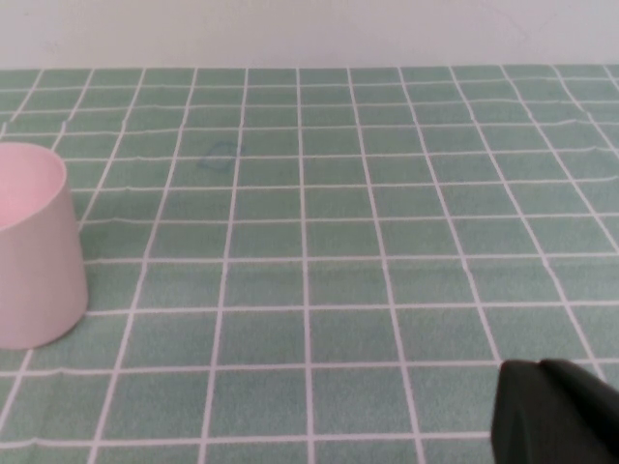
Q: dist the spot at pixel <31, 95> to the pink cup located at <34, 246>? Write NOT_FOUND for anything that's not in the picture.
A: 34.4 centimeters
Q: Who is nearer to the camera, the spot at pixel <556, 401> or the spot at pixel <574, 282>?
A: the spot at pixel <556, 401>
